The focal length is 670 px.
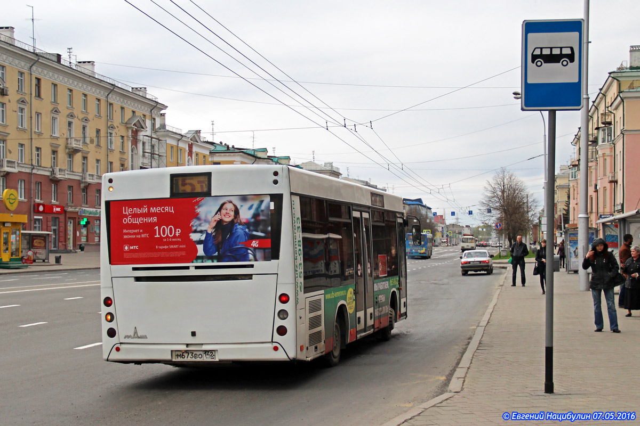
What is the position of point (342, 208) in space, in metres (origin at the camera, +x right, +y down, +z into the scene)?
(0.33, -0.07, 9.93)

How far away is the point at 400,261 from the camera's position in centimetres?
1349

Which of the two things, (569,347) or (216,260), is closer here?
(216,260)

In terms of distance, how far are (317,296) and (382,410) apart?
201 cm

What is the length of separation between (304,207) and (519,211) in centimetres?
6808

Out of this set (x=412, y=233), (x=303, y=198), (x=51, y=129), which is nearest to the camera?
(x=303, y=198)

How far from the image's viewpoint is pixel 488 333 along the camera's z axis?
41.7ft

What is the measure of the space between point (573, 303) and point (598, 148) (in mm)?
43834

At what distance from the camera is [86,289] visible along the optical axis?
23.6 meters

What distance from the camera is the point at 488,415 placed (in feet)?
20.1

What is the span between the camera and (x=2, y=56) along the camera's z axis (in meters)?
49.9

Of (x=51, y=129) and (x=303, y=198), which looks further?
(x=51, y=129)

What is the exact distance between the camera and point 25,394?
7719 millimetres

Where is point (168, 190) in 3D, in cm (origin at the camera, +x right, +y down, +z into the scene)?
(-184, -27, 817)

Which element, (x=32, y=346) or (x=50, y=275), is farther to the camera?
(x=50, y=275)

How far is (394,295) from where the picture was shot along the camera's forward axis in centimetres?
1291

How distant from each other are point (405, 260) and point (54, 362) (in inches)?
282

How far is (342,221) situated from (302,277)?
2038 mm

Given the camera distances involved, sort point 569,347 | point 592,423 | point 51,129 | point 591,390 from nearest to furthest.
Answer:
point 592,423 → point 591,390 → point 569,347 → point 51,129

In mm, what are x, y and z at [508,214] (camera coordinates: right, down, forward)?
(20495, 145, 72938)

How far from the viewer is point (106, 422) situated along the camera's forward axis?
6.47 metres

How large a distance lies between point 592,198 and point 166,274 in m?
63.1

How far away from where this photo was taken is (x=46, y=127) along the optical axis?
5562 cm
